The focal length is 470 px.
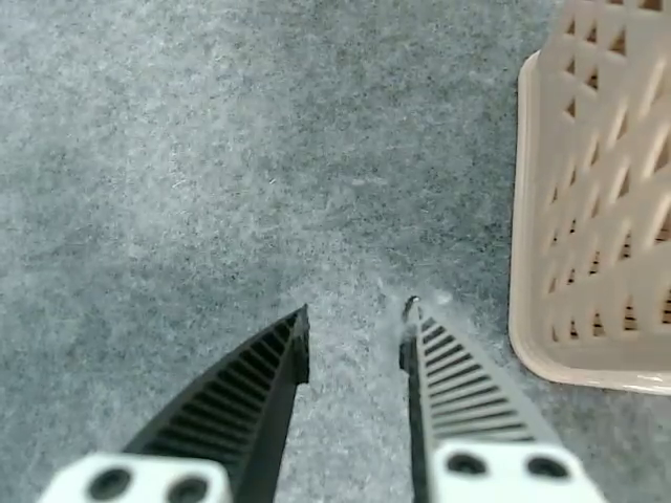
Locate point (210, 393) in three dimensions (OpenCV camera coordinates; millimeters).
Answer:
(-26, 30, 98)

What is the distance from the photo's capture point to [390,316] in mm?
190

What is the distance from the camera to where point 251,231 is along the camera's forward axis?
0.666ft

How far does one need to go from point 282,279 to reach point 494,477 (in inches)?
5.27

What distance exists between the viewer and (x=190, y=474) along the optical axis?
7.4cm

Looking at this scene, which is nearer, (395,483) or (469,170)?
(395,483)

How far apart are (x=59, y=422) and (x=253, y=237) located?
0.11m

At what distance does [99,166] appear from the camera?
0.709 ft

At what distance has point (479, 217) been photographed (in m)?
0.20

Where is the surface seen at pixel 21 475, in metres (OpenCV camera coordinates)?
(-0.122, 0.088, 0.184)

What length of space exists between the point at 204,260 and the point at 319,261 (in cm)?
4.9

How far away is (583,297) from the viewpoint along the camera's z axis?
0.449ft

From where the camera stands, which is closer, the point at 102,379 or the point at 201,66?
the point at 102,379

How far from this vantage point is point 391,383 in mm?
183

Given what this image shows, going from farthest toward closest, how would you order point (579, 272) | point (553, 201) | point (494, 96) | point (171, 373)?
point (494, 96) > point (171, 373) > point (553, 201) > point (579, 272)

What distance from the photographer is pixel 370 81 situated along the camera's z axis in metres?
0.22

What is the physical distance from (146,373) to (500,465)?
0.15 meters

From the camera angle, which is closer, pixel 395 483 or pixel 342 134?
pixel 395 483

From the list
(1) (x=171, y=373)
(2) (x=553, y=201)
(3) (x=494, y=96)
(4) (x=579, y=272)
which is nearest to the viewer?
(4) (x=579, y=272)

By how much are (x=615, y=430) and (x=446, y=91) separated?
152 mm

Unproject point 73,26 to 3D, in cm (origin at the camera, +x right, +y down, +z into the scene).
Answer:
(-13.0, -11.2, 23.7)

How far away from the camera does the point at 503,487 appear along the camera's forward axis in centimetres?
7.1

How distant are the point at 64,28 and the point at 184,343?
17.2cm
